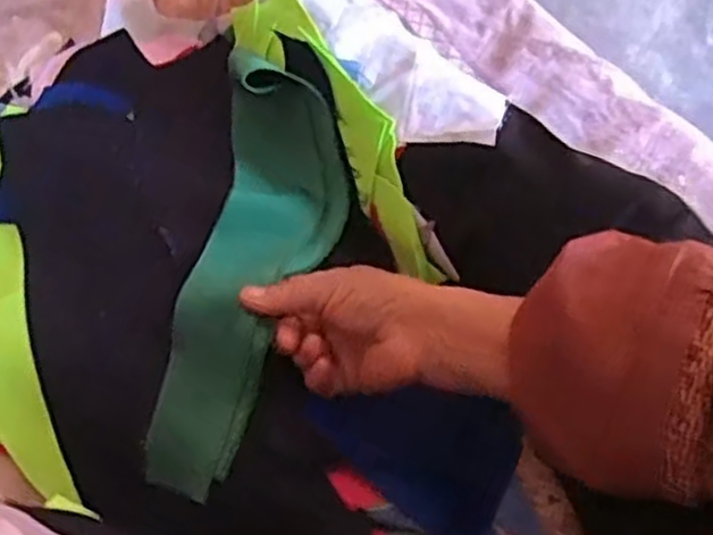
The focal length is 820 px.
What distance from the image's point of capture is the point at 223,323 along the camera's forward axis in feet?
1.639

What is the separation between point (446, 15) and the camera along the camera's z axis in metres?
0.687

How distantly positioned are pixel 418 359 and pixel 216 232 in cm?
16.0

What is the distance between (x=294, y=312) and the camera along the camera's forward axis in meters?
0.474

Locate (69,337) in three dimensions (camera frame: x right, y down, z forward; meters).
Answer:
(-0.178, 0.044, 0.508)

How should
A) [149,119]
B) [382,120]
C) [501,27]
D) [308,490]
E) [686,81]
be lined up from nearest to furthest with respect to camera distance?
1. [308,490]
2. [382,120]
3. [149,119]
4. [501,27]
5. [686,81]

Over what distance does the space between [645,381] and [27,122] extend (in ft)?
1.529

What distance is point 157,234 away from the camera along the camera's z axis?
54.0cm

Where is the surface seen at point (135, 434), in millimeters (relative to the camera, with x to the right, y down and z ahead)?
(-130, 98, 482)

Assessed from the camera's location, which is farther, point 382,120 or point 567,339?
point 382,120

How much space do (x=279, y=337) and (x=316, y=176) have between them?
139 millimetres

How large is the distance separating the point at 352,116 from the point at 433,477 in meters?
0.240

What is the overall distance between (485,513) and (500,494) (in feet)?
0.052

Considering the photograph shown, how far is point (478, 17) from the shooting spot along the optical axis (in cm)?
68.8

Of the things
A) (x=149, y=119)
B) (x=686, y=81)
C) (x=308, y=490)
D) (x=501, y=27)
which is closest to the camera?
(x=308, y=490)

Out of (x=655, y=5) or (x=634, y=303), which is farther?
(x=655, y=5)

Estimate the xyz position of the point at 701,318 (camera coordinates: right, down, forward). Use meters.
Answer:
(0.161, 0.024, 0.383)

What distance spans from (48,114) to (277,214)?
0.206 meters

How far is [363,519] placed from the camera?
0.481 m

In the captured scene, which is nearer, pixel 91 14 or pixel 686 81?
pixel 91 14

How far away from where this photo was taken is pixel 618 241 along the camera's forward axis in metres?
0.427

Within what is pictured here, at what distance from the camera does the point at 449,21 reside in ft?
2.250

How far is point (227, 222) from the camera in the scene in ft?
1.718
